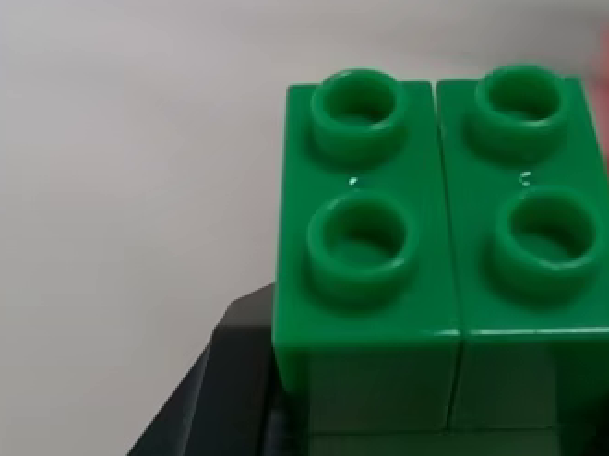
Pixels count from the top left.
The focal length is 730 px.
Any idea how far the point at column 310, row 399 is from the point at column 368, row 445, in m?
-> 0.012 m
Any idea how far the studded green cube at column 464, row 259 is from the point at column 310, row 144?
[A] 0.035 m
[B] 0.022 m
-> B
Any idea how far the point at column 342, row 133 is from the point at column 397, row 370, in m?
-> 0.025 m
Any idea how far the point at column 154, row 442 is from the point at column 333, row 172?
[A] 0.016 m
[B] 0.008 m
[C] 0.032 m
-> C
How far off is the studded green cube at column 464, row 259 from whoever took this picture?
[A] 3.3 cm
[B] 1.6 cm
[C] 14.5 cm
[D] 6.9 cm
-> D
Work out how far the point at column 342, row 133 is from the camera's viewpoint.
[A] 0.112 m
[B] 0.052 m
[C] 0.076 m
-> C
